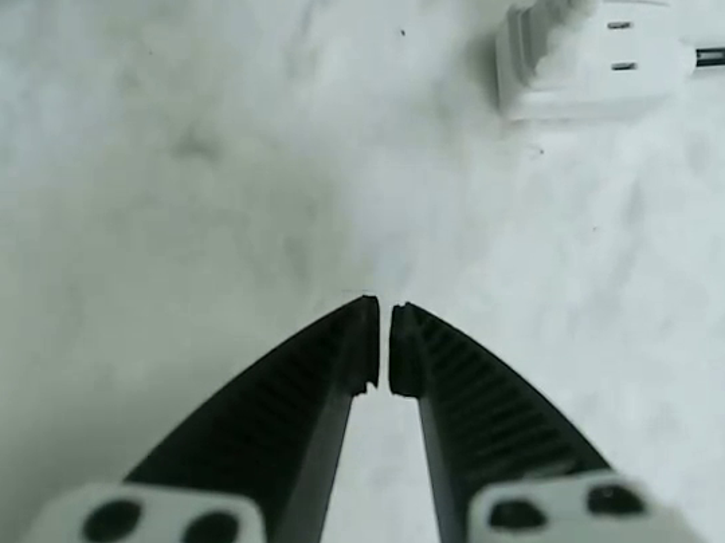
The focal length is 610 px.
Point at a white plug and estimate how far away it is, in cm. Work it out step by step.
Location: (580, 56)
Edge pixels: (496, 46), (680, 42)
Span in the image = √((680 - 496)² + (46 - 42)²) = 184 px
Real span ≈ 5.3 cm
Depth = focal length · real span / span in the image = 610 · 5.3 / 184 = 17.6 cm
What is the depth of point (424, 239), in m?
0.178
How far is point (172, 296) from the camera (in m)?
0.179
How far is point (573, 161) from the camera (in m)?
0.181
